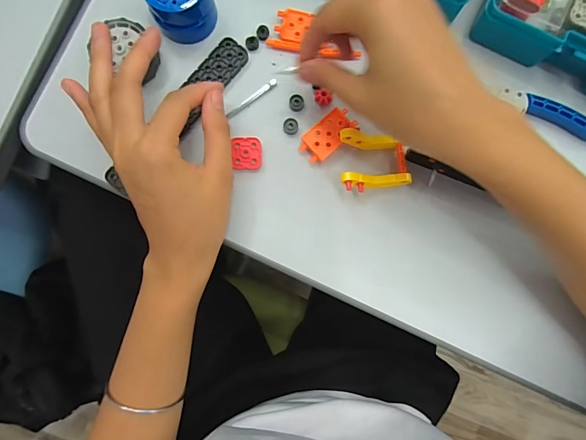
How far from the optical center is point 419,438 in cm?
32.0

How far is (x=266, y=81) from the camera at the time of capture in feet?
1.008

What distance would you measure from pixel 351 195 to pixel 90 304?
11.11 inches

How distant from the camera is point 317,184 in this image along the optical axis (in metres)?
0.301

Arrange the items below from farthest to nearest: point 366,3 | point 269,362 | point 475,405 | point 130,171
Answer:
point 475,405, point 269,362, point 130,171, point 366,3

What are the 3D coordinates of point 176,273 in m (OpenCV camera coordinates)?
(-0.082, 0.038, 0.266)

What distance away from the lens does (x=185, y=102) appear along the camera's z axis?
0.257m

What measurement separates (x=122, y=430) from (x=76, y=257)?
0.164 m

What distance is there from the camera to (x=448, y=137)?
20.4cm

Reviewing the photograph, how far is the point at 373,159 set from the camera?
0.299 meters

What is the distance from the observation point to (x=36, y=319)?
1.819ft

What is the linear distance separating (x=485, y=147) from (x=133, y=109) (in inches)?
8.68

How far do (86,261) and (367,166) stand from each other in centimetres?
28.3

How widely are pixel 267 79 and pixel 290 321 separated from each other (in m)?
0.386

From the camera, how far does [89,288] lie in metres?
0.377

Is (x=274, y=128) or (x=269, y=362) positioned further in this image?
(x=269, y=362)

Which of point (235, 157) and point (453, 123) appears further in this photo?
point (235, 157)

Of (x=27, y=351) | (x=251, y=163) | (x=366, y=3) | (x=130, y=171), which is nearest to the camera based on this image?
(x=366, y=3)

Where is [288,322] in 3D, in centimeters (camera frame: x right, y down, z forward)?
(-0.5, 16.2, 57.6)

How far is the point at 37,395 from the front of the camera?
521 mm

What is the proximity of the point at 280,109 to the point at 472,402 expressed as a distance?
36.34 inches

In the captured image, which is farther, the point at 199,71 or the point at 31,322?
the point at 31,322

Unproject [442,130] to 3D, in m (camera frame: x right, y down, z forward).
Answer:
(0.085, -0.051, 0.204)
